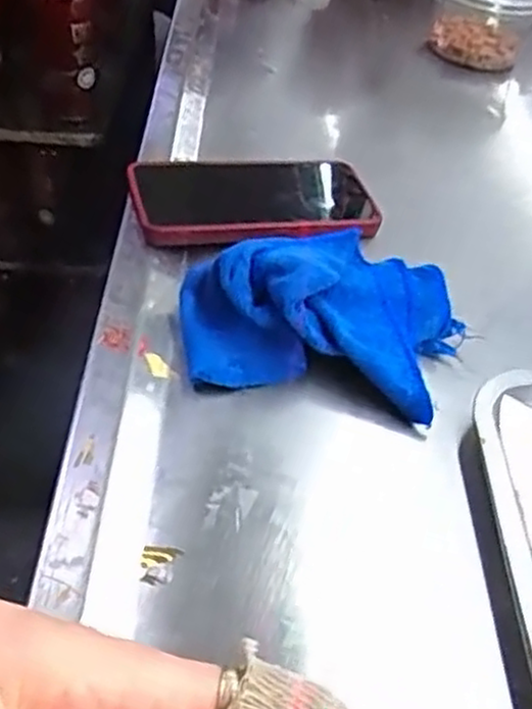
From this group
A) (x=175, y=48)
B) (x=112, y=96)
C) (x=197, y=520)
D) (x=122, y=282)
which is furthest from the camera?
(x=112, y=96)

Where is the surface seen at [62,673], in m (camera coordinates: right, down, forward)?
(-0.047, 0.074, 0.175)

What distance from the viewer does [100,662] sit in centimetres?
18.1

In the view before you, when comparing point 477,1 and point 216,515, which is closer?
point 216,515

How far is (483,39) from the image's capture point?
0.80 meters

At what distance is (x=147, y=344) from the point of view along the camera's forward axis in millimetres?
424

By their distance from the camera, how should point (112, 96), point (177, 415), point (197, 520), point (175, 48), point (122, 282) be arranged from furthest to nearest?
point (112, 96)
point (175, 48)
point (122, 282)
point (177, 415)
point (197, 520)

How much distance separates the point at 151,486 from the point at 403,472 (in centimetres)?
14.1

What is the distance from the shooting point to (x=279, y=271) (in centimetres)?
41.0

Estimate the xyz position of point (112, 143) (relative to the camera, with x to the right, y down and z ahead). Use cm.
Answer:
(-19.4, -26.7, 97.0)

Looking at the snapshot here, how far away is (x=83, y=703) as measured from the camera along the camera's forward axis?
174 millimetres

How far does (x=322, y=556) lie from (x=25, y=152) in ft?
2.61

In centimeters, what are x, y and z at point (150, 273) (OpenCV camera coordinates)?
(-7.3, -5.1, 48.1)

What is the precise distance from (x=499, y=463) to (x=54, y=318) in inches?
35.73

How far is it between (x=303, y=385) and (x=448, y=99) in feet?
1.72

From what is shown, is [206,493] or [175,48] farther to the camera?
[175,48]

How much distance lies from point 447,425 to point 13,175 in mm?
831

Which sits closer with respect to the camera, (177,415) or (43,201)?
(177,415)

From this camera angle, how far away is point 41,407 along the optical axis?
1.23 metres

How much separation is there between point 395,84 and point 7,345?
71.0 cm

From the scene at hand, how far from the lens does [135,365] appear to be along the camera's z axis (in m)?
0.42

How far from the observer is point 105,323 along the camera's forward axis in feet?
1.42

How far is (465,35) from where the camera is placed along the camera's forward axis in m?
0.80
